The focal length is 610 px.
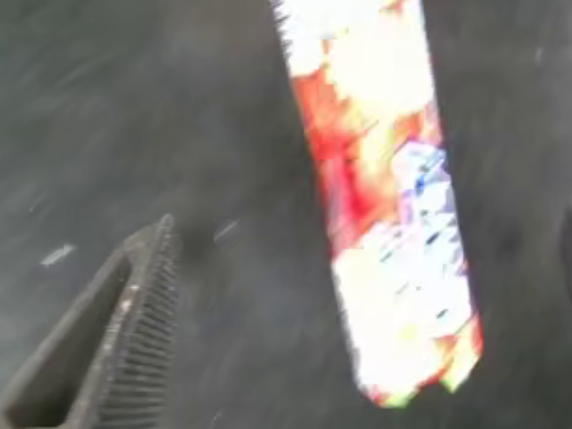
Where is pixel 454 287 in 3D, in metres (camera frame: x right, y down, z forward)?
(0.044, 0.019, 0.155)

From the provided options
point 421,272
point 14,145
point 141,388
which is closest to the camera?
point 141,388

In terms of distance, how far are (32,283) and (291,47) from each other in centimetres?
8.0

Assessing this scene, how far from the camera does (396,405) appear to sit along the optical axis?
17.5cm

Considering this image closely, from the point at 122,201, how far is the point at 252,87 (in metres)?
0.041

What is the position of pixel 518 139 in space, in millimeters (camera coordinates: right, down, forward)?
(71, -23, 181)

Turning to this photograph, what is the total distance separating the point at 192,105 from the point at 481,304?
0.346 feet

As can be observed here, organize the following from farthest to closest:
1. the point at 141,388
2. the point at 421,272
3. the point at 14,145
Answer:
the point at 421,272, the point at 14,145, the point at 141,388

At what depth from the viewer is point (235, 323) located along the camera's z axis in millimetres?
153

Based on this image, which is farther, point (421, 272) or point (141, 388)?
point (421, 272)

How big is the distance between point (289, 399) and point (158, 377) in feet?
0.209

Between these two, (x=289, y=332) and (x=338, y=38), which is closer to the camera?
(x=338, y=38)

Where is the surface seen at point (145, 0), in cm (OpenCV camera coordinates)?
(-3.0, -4.6, 13.7)

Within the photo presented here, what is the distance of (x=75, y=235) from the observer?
13.7 centimetres

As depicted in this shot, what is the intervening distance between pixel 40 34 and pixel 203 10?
35 mm

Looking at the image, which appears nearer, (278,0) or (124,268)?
(124,268)

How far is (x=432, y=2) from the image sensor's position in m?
0.164

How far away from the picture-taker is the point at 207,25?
142 mm

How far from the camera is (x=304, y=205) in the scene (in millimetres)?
157

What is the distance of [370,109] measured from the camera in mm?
142

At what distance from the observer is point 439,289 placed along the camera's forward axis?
15.3 centimetres

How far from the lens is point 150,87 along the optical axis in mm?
139

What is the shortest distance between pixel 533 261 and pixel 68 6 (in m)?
0.149
